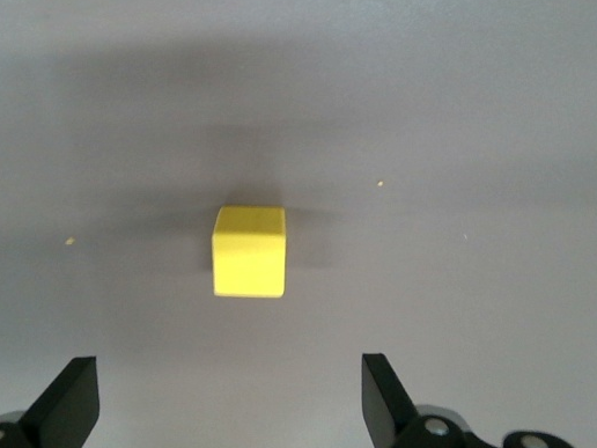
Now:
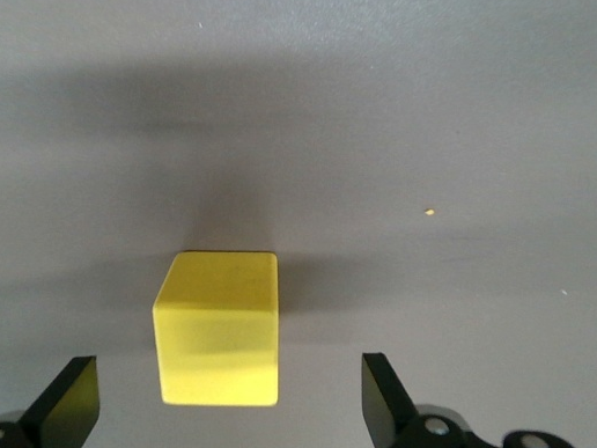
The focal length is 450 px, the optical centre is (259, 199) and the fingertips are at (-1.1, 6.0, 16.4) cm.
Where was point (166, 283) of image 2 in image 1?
[217, 221]
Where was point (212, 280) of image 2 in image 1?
[246, 220]
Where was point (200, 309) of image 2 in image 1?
[240, 235]
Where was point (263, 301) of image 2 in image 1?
[277, 231]
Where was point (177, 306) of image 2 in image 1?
[226, 233]
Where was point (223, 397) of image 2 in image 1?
[251, 290]
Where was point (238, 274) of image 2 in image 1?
[261, 218]
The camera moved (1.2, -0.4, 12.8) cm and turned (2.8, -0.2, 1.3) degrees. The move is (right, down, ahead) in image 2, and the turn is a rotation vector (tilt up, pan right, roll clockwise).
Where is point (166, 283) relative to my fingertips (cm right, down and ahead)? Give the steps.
Match in image 1: (217, 221)
Lens distortion: small
Without the rotation = (217, 221) rotated by (-2.8, 0.2, -1.3) degrees = (219, 244)
Shift in x = 219 - 166 = 53 px
Pixels from centre = 219 - 259 = -40 px
Depth = (focal length * move right - pixels from centre * move ahead) / shift = (450 * 1.2 - (-40) * 12.8) / 53 = (540 - (-512)) / 53 = 1052 / 53 = 19.8 cm
Right of the camera = (x - centre x) * depth / focal length = (166 - 259) * 19.8 / 450 = -4.1 cm
Down from the camera = (y - centre y) * depth / focal length = (283 - 199) * 19.8 / 450 = 3.7 cm
From the fingertips = (right, down, depth) - fingertips = (-4.1, 3.7, 19.8) - (-1.1, 6.0, 16.4) = (-3.0, -2.3, 3.4) cm
Is that point where the fingertips would close? no
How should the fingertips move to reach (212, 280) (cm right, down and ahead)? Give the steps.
Match in image 1: (246, 220)
Lens distortion: small
Without the rotation = (246, 220) rotated by (-2.8, 0.2, -1.3) degrees = (248, 242)
Shift in y = 242 - 280 = -38 px
Pixels from centre = 242 - 199 = 43 px
Depth = (focal length * move down - pixels from centre * move ahead) / shift = (450 * (-0.4) - 43 * 12.8) / (-38) = (-180 - 550.4) / (-38) = -730.4 / (-38) = 19.2 cm
Right of the camera = (x - centre x) * depth / focal length = (212 - 259) * 19.2 / 450 = -2.0 cm
Down from the camera = (y - centre y) * depth / focal length = (280 - 199) * 19.2 / 450 = 3.5 cm
From the fingertips = (right, down, depth) - fingertips = (-2.0, 3.5, 19.2) - (-1.1, 6.0, 16.4) = (-0.9, -2.5, 2.8) cm
Is that point where the fingertips would close? no
